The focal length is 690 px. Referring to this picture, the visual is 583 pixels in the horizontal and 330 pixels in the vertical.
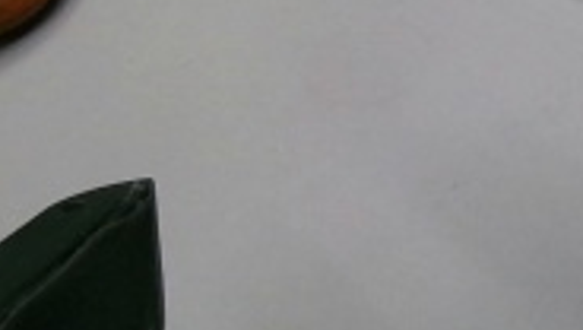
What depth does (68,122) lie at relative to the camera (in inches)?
8.93

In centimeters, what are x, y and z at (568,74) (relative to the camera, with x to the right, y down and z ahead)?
(7.7, -2.5, 18.2)

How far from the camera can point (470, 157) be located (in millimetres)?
172

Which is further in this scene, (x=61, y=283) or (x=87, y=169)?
(x=87, y=169)

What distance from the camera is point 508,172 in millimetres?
165

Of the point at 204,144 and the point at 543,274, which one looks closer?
the point at 543,274

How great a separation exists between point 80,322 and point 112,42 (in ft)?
0.630

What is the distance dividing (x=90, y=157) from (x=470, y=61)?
0.114m

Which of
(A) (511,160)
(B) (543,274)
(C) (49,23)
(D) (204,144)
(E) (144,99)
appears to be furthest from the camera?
(C) (49,23)

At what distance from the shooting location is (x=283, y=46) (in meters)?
0.224

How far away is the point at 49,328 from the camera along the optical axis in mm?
67

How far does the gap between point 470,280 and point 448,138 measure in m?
0.044

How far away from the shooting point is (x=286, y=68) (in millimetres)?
216

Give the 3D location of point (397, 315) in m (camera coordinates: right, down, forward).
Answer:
(0.023, 0.033, 0.149)

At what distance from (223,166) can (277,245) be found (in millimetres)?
34

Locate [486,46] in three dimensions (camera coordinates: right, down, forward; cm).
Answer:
(5.8, -3.5, 19.8)

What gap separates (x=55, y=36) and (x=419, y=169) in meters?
0.153

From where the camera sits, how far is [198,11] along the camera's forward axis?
0.250 meters

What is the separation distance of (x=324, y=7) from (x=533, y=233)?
0.374ft

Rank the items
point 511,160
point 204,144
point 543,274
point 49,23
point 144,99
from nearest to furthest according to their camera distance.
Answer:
point 543,274 < point 511,160 < point 204,144 < point 144,99 < point 49,23

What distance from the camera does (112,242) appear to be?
7.5cm

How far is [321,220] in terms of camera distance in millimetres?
172

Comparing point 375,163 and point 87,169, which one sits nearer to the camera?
point 375,163
